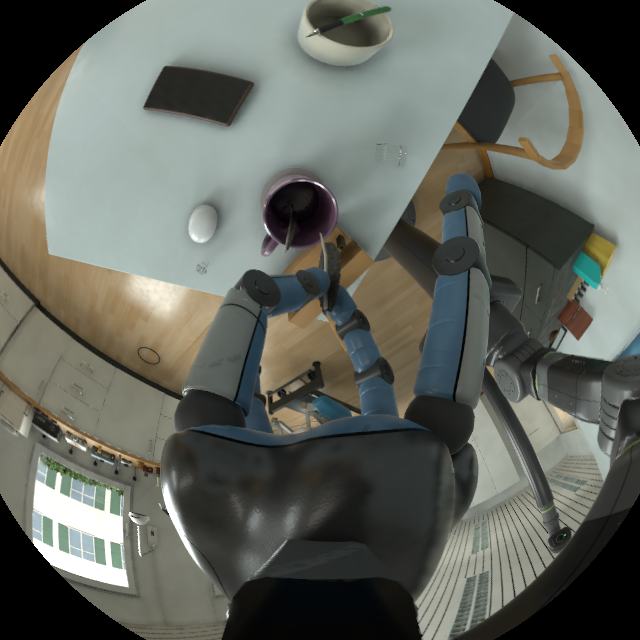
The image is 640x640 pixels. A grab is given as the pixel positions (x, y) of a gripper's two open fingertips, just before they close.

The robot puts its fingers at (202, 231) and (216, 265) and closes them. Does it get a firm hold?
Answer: No

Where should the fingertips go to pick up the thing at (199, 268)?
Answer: [[195, 258], [214, 268]]

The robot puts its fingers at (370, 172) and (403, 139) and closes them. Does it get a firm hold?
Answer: Yes

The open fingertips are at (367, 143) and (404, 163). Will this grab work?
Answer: Yes

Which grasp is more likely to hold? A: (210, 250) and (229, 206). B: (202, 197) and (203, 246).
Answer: B

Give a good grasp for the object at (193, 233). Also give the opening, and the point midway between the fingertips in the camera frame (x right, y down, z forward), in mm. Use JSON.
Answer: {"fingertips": [[186, 216], [222, 229]], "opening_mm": 64, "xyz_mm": [-179, -151, 285]}

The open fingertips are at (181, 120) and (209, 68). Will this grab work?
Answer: Yes

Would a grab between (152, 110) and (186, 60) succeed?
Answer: No

